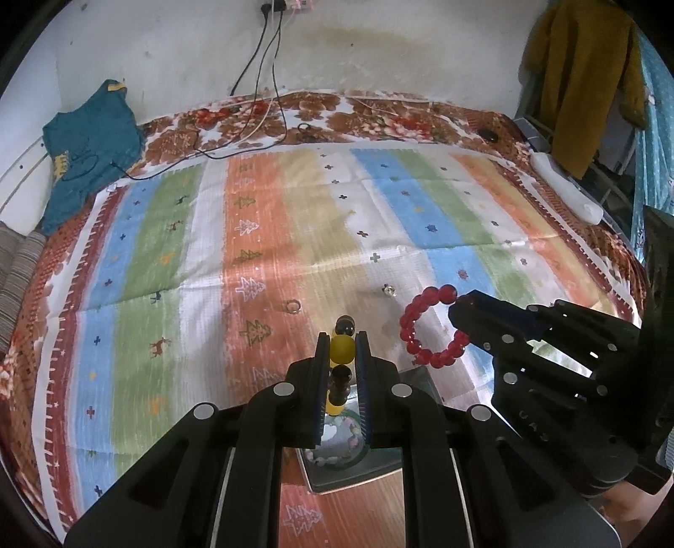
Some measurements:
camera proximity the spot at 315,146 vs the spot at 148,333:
spot at 148,333
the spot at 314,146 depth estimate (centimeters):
62.7
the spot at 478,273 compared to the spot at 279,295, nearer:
spot at 279,295
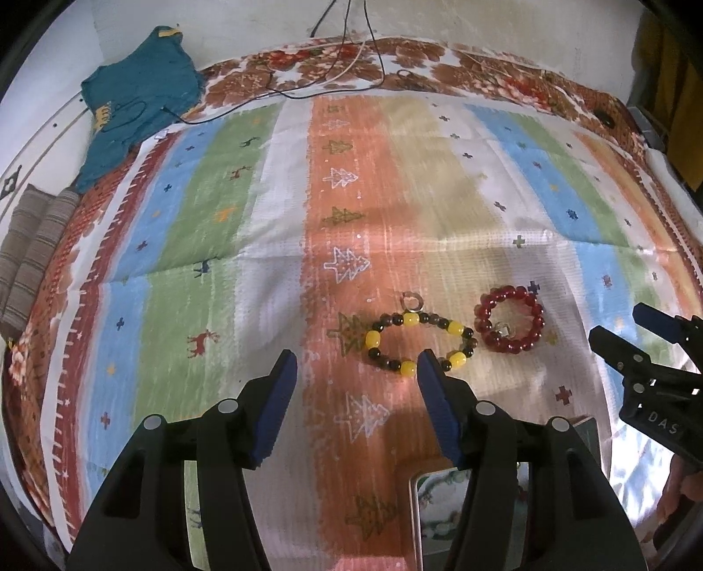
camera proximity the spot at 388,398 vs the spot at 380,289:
spot at 388,398
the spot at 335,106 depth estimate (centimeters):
41.1
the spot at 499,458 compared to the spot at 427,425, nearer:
spot at 499,458
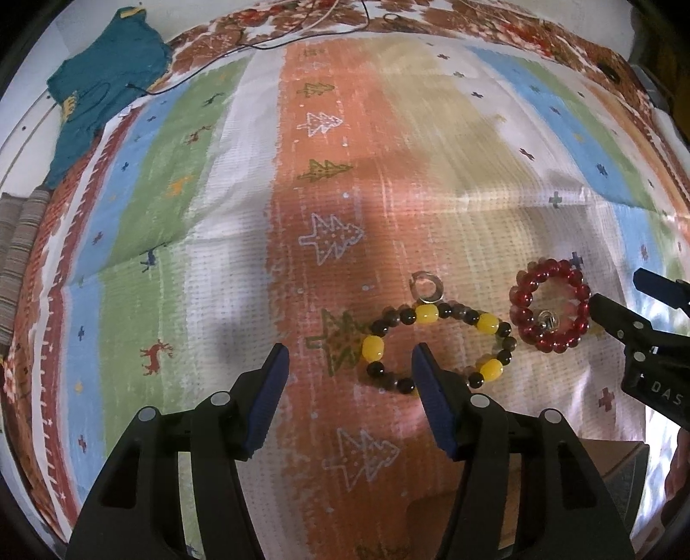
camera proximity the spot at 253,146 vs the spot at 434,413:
spot at 434,413
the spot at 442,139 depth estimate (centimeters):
19.9
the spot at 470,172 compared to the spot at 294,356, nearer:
spot at 294,356
